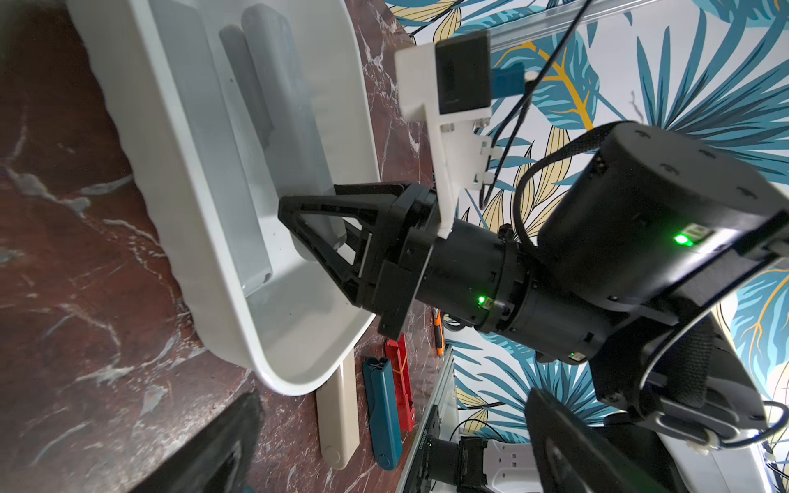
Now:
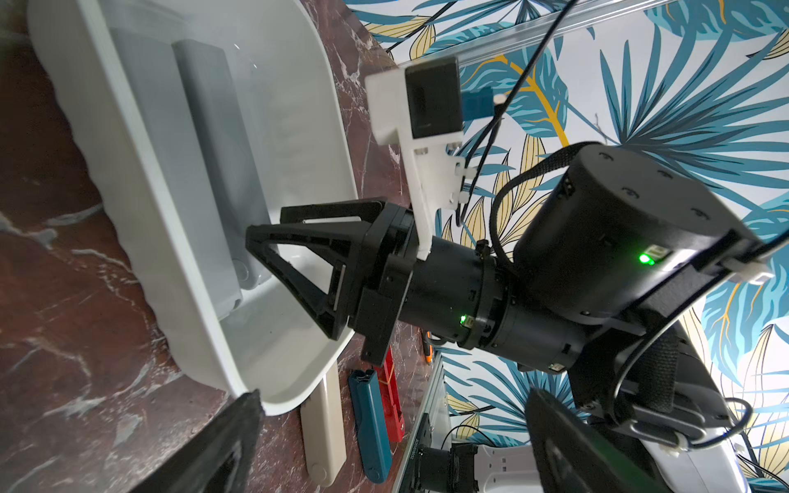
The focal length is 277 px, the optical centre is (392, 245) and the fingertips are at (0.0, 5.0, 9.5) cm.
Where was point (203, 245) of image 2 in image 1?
[232, 222]
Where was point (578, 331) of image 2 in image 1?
[603, 320]
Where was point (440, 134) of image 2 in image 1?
[468, 110]
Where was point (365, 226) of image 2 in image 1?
[392, 198]
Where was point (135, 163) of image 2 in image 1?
[170, 136]
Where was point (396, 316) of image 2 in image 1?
[414, 291]
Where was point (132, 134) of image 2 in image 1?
[168, 107]
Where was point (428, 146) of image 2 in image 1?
[455, 122]
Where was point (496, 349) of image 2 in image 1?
[514, 334]
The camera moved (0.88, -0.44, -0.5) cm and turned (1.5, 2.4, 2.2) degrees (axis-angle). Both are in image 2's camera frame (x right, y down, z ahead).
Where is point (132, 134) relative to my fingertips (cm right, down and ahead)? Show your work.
Match in image 1: (168, 107)
Lens distortion: small, but non-square pixels can throw off triangulation
Estimated depth ≈ 10.1 cm
Right of the camera ≈ -9.5 cm
Down from the camera ≈ -3.8 cm
Offset = (right, down, depth) − fingertips = (-9.5, -3.8, 10.1) − (0.0, 5.0, 9.5) = (-9.5, -8.8, 0.6) cm
Would closing now pinch that exact spot? no
